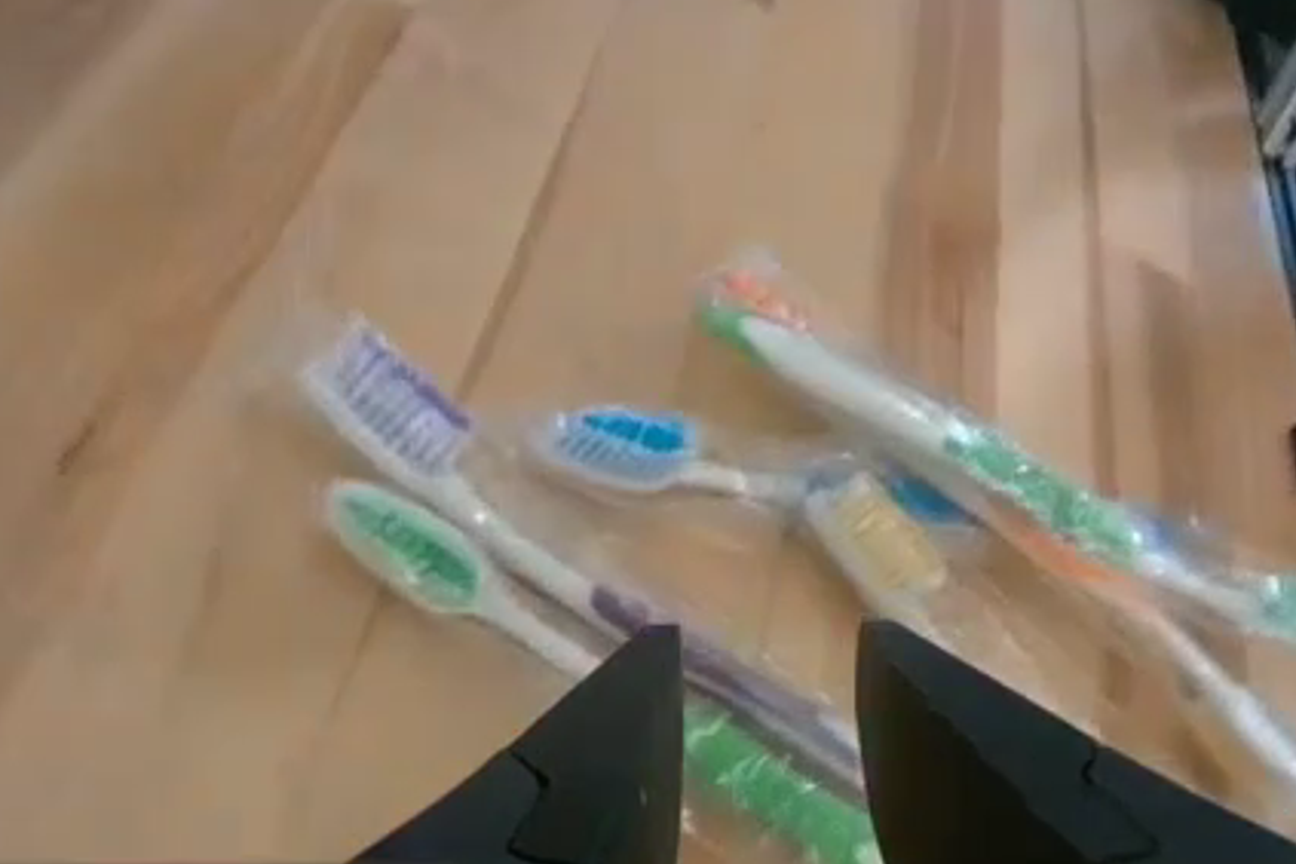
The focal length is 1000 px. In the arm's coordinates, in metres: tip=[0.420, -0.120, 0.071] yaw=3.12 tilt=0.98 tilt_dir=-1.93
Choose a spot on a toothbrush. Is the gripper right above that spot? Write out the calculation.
Toothbrush: pixel (421, 556)
Going straight down, the gripper lands at: (551, 815)
Offset right in the picture ≈ -0.029 m
Offset up in the picture ≈ 0.042 m
Picture right, in the arm's axes = (cos(yaw), sin(yaw)) = (cos(3.12), sin(3.12)) = (-1.000, 0.022)
Picture up, in the arm's axes = (-sin(yaw), cos(yaw)) = (-0.022, -1.000)
Move = offset right × picture right + offset up × picture up = -0.029 × (-1.000, 0.022) + 0.042 × (-0.022, -1.000) = (0.028, -0.043) m
New position = tip + move = (0.420, -0.120) + (0.028, -0.043) = (0.448, -0.163) m
Length of the move = √(0.028² + (-0.043)²) = 0.051 m
Lined up (within 0.02 m)? 0.051 ≥ 0.02, so no
